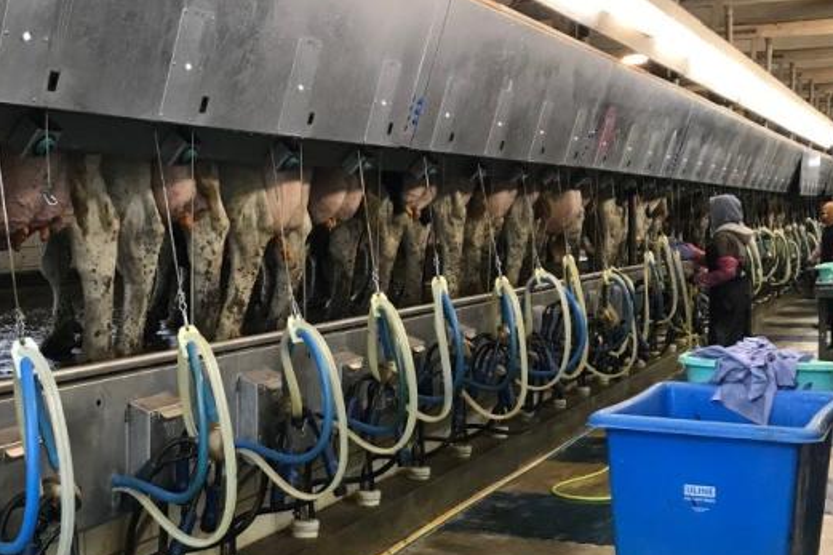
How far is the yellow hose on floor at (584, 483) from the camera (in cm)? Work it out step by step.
Opposite edges: (551, 489), (609, 485)
True size ~ 29.7 cm
Size in the image = sqrt((609 - 551)**2 + (489 - 485)**2) = 58 px
Focal length ~ 1220 px
Depth = focal length * true size / size in the image = 1220 * 29.7 / 58 = 624.7 cm
